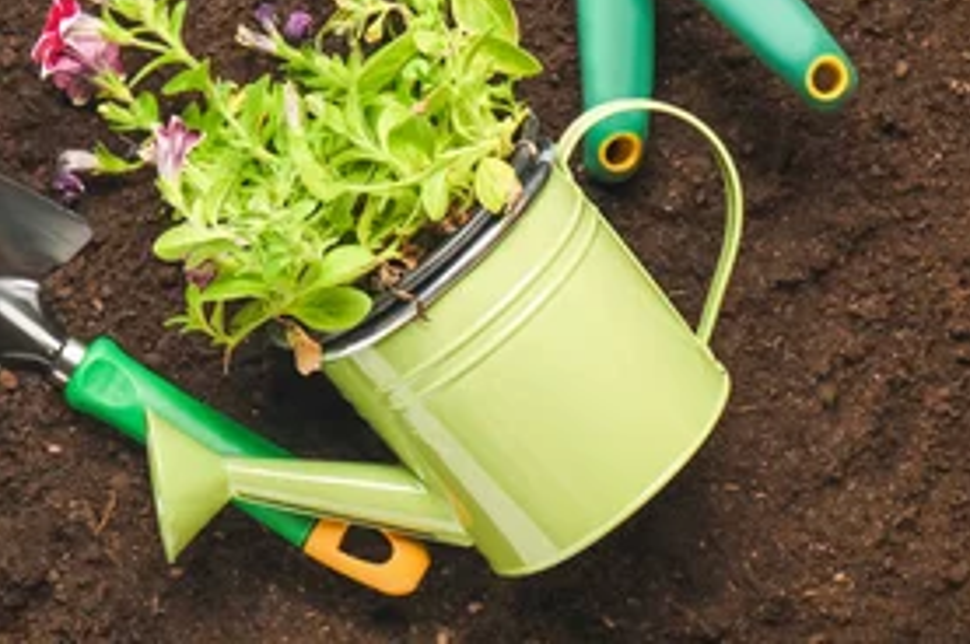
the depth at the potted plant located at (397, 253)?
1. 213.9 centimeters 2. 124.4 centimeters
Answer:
2. 124.4 centimeters
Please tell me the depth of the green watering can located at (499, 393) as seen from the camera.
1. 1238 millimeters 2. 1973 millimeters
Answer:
1. 1238 millimeters
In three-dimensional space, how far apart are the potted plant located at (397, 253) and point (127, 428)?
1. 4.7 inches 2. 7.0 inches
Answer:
1. 4.7 inches
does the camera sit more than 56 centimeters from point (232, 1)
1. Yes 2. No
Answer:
1. Yes
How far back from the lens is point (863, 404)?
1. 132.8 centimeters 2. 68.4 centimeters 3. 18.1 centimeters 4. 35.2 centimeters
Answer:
1. 132.8 centimeters
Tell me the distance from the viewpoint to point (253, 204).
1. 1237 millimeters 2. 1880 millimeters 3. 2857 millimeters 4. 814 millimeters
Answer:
1. 1237 millimeters
